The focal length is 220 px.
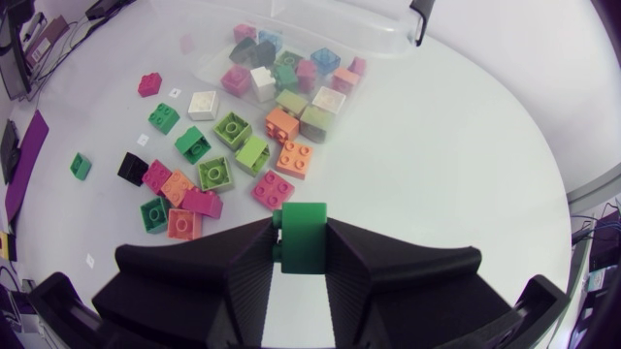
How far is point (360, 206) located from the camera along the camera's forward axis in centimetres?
23.1

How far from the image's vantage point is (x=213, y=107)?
0.817ft

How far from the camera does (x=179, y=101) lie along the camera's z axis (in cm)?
27.3

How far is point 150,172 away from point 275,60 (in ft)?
0.607

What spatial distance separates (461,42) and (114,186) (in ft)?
2.350

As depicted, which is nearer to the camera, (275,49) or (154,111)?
(275,49)

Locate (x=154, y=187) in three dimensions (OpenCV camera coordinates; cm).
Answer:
(-16.1, 2.7, 20.2)

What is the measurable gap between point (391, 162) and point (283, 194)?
0.447 feet

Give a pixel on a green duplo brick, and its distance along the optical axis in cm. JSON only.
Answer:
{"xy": [303, 236], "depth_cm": 8.8}

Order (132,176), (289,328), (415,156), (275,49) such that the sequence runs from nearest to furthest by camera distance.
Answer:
(275,49), (289,328), (132,176), (415,156)

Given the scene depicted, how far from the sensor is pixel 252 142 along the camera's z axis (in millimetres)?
218

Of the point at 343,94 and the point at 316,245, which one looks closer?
the point at 316,245

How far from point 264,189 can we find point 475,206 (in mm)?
284

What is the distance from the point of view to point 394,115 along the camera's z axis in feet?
0.916

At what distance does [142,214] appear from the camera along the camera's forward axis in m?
0.190

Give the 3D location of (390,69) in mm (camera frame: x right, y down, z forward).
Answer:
(144, -153, 316)

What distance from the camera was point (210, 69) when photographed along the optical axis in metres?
0.238

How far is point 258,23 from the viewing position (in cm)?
12.7
